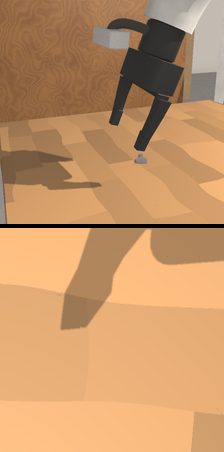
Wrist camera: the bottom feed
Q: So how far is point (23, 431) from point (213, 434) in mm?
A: 91
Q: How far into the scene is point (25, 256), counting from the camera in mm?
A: 211
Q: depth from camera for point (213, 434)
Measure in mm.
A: 212
